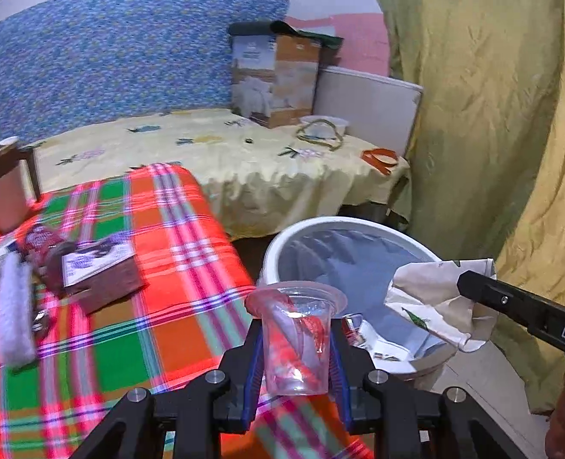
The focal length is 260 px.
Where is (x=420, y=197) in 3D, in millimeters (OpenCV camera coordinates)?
(568, -146, 987)

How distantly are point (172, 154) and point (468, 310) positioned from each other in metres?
0.811

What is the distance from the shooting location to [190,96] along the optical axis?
1.303 m

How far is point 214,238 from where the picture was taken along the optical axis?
292 millimetres

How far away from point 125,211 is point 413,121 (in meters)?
1.085

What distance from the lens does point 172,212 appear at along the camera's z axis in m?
0.331

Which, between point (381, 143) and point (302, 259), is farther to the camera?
point (381, 143)

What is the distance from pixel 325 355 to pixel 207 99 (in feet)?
5.193

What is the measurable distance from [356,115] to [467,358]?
3.907ft

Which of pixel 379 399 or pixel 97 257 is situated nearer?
pixel 379 399

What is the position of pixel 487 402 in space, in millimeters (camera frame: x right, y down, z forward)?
(711, 581, 557)

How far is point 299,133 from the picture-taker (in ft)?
3.830

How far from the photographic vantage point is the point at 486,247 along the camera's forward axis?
0.789 m

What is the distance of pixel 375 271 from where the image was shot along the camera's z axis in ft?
1.208

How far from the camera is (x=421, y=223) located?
996 millimetres

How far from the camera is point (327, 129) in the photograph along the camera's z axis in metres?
1.147

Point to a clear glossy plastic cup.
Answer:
(297,339)

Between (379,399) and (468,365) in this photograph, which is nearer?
(379,399)
